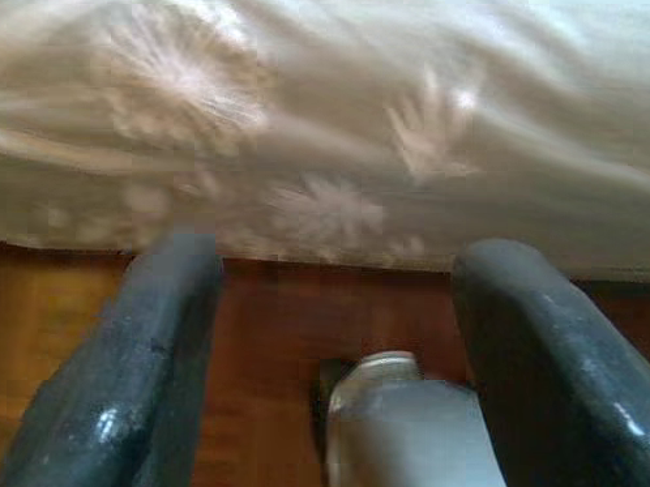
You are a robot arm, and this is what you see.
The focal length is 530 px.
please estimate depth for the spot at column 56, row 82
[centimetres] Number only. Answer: 25.9
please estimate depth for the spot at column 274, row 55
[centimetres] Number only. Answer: 26.2
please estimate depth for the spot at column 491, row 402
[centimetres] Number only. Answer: 8.9
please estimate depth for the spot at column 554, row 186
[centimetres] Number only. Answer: 29.9
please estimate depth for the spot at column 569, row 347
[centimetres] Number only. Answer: 6.7
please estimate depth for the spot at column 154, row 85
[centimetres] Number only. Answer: 26.2
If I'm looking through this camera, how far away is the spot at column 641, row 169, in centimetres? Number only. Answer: 29.4
